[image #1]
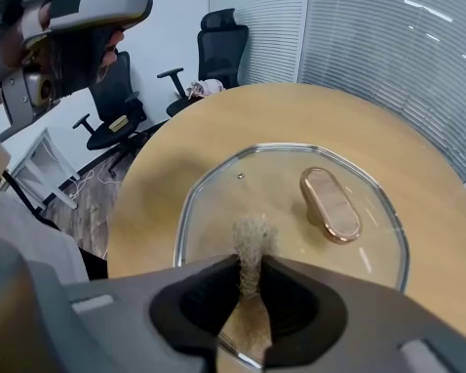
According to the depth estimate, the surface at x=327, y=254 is 0.136 metres from the camera.
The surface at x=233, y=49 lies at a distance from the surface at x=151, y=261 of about 1.354 metres.
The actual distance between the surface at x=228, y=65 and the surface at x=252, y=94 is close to 0.865 metres.
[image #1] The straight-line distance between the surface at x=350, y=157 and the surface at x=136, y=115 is 1.526 metres.
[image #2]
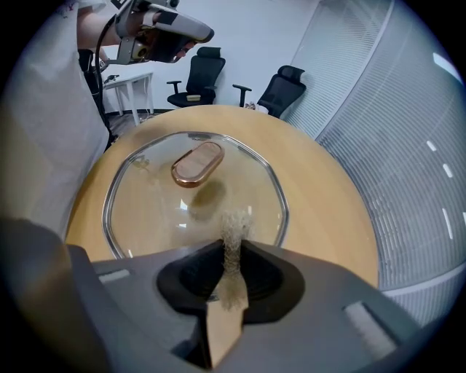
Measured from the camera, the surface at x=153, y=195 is 0.142 metres away.
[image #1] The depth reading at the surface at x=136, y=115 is 1.135 metres.
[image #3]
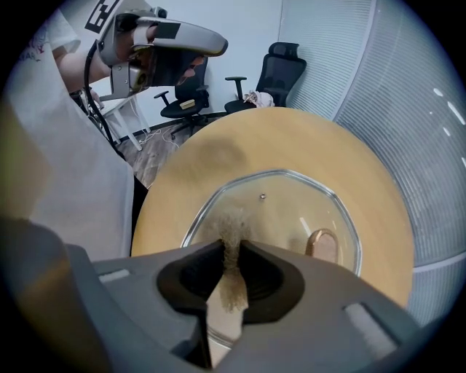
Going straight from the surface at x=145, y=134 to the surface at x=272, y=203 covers 2.311 metres.
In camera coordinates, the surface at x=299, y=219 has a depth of 0.159 metres.
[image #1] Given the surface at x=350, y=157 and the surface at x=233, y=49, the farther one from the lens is the surface at x=233, y=49.
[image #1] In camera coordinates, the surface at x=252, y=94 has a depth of 0.439 metres.
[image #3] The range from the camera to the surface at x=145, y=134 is 1.520 metres.
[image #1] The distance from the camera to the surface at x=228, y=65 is 0.990 metres.
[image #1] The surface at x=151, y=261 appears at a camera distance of 0.155 metres.
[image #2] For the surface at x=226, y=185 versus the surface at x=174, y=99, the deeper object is the surface at x=174, y=99.
